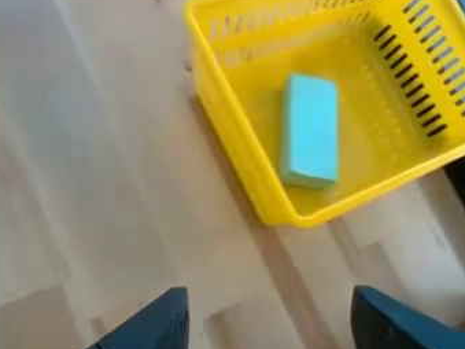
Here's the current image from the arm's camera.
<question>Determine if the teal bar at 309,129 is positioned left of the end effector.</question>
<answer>no</answer>
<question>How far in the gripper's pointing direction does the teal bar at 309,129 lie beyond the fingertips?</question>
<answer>Close to 151 millimeters.</answer>
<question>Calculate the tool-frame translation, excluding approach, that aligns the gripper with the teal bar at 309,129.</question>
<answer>Shift 30 millimeters right and 21 millimeters up.</answer>
